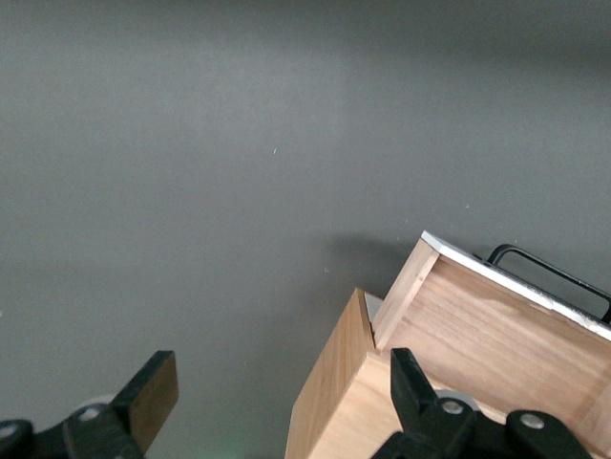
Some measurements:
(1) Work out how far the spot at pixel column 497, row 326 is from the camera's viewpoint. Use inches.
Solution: 18 in
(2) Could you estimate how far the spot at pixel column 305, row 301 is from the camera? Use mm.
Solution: 605 mm
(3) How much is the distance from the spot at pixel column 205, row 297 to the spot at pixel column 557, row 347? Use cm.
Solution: 51 cm
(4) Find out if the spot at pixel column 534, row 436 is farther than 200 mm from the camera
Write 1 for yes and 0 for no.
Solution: 0
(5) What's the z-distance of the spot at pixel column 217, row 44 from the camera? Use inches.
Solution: 21 in
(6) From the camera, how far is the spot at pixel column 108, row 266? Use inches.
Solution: 24 in
